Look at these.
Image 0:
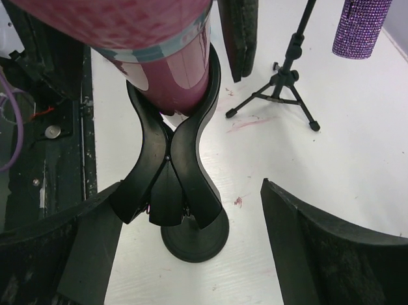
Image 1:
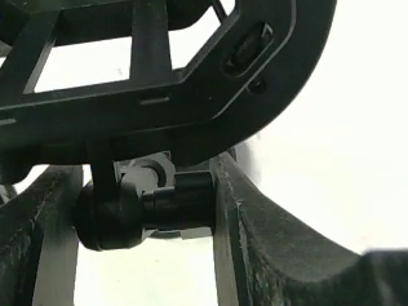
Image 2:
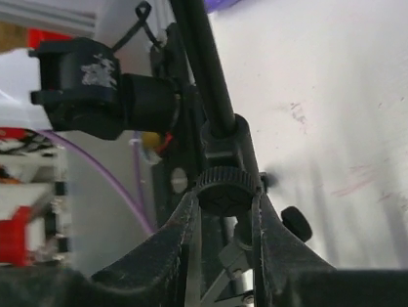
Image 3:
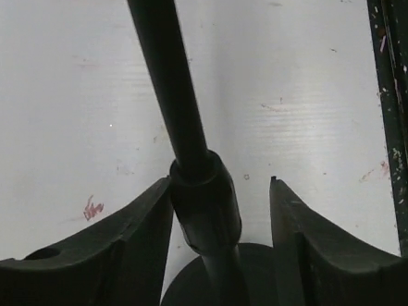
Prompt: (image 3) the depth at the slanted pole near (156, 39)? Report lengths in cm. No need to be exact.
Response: 9

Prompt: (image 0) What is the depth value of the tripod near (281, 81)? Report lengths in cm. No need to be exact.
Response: 46

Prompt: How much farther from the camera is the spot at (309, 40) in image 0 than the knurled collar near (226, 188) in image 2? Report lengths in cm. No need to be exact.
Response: 48

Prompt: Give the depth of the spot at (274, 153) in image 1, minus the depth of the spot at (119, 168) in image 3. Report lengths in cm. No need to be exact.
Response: 12

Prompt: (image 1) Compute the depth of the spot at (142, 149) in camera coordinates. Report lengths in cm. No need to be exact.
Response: 11

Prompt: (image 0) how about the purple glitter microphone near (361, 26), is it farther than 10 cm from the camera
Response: yes

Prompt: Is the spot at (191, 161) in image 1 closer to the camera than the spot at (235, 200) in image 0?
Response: yes

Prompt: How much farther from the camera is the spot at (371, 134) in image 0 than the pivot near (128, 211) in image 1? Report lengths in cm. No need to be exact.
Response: 37

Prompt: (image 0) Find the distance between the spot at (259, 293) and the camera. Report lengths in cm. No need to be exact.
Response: 37

